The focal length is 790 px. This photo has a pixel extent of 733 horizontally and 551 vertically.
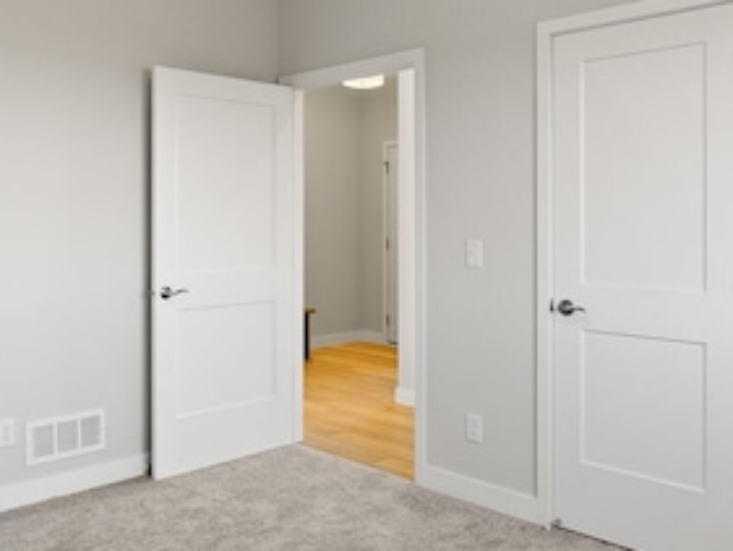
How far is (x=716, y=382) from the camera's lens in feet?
9.99

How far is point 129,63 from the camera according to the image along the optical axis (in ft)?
12.5

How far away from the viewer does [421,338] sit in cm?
393

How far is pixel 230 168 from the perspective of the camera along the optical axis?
164 inches

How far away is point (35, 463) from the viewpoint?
11.6 feet

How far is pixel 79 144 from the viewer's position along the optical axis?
362cm

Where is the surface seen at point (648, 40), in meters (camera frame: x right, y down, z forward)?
(1.06, -0.91, 3.10)

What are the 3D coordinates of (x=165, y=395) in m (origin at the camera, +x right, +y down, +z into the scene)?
(-1.02, 0.60, 3.93)

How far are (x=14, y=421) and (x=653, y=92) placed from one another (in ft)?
9.90

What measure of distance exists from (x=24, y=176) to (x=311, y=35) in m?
1.82

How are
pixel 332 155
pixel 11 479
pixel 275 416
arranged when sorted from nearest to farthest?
1. pixel 11 479
2. pixel 275 416
3. pixel 332 155

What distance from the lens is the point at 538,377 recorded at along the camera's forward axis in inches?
138

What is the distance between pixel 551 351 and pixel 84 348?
2.14m

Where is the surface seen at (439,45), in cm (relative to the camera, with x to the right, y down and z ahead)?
(33, -110, 375)

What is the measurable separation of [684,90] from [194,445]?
2794mm

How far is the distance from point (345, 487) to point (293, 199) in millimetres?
1597

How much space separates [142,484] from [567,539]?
1951 millimetres

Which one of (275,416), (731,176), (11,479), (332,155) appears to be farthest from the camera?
(332,155)

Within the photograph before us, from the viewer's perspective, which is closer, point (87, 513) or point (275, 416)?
point (87, 513)

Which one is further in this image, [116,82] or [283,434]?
[283,434]

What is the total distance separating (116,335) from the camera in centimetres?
385

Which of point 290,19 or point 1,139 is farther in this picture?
point 290,19

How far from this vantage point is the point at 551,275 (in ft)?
11.3
